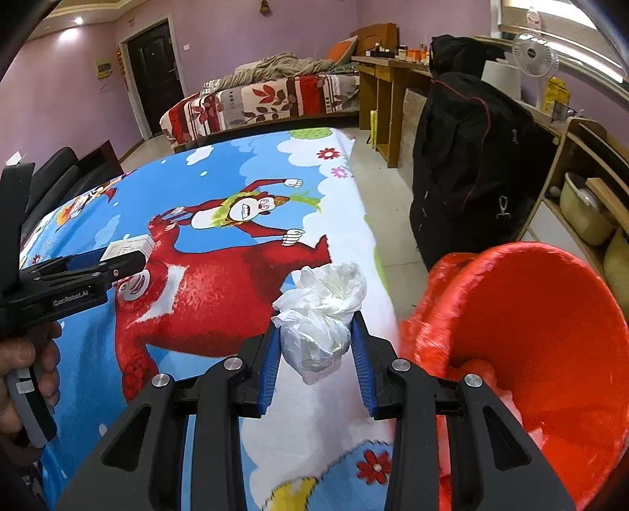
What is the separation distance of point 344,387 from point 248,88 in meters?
2.254

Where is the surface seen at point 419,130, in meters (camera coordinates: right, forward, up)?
(0.393, 0.765, 0.492)

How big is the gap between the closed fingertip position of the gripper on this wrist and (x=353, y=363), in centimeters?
4.3

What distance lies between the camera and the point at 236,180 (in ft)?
1.038

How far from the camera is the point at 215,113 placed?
1746 millimetres

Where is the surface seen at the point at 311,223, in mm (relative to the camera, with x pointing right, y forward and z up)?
(-4, 241, 36)

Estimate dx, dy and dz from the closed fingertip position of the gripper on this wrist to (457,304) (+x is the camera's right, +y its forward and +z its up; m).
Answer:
(0.088, 0.003, 0.008)

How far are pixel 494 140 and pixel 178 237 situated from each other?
0.687m

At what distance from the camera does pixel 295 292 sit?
11.9 centimetres

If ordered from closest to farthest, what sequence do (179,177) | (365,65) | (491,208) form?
(179,177) → (491,208) → (365,65)

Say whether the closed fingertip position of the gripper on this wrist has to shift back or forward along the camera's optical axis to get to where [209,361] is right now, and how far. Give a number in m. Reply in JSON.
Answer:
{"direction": "forward", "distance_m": 0.023}

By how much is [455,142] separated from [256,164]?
567 mm

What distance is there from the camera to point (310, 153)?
0.352 metres

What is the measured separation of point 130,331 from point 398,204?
1273 mm

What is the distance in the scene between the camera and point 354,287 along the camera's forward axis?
0.380 ft

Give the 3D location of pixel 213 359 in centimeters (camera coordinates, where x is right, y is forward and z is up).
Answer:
(-7.4, 15.4, -7.2)

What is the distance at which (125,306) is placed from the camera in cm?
18.8

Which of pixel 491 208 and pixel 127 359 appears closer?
pixel 127 359

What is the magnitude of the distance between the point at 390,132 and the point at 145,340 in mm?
1516

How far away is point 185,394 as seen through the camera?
6.3 centimetres

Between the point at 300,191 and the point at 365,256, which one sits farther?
the point at 300,191

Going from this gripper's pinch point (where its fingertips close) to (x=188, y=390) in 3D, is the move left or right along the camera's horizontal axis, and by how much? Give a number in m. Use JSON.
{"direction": "left", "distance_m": 0.045}

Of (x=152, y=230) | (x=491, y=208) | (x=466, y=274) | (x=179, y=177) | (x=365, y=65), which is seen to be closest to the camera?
(x=466, y=274)

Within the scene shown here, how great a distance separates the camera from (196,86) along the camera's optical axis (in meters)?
2.593

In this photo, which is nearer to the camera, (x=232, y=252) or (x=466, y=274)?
(x=466, y=274)

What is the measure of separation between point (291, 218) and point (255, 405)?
0.673ft

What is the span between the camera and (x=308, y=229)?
0.235 m
